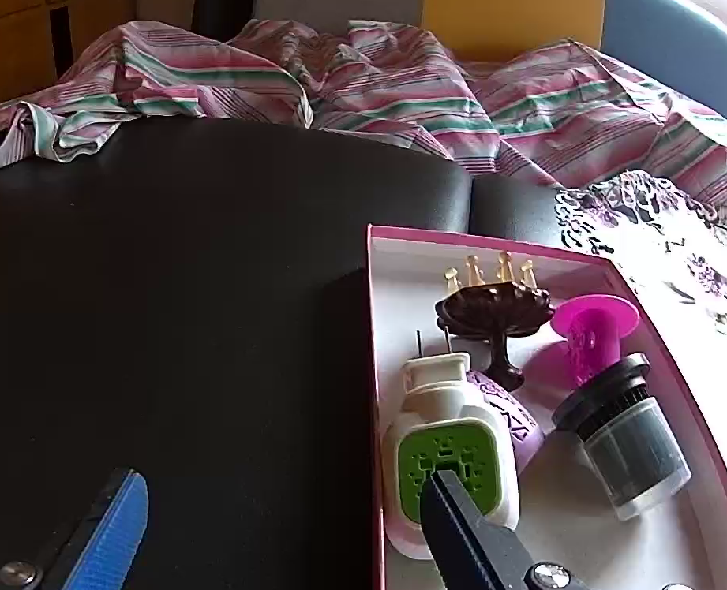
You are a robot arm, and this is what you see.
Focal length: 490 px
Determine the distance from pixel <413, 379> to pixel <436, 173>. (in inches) 13.5 in
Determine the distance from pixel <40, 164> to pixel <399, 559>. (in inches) 20.6 in
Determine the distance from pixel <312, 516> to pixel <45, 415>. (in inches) 5.8 in
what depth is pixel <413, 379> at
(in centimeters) 19.2 cm
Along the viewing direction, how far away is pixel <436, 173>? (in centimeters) 49.1 cm
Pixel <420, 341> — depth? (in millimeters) 274 mm
